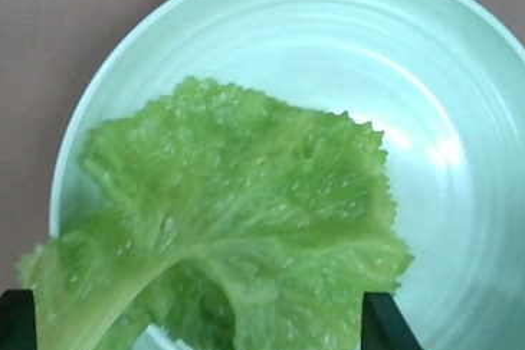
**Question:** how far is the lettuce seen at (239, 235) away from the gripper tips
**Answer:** roughly 0.049 meters

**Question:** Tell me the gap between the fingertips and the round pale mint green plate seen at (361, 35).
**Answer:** roughly 0.124 meters

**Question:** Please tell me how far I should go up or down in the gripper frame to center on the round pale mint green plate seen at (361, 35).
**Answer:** up 0.088 meters

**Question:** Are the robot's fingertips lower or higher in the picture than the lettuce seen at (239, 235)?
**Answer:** lower

